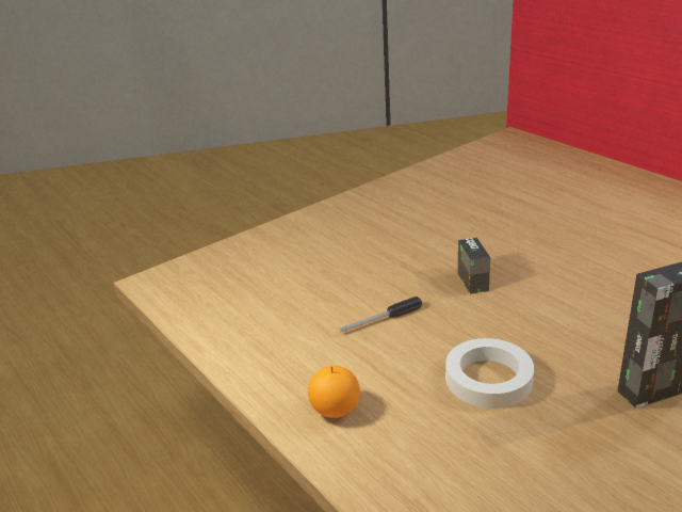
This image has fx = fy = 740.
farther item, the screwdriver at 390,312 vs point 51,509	point 51,509
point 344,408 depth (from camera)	89.7 cm
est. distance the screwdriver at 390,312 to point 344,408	23.0 cm
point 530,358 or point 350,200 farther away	point 350,200
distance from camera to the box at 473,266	111.7 cm
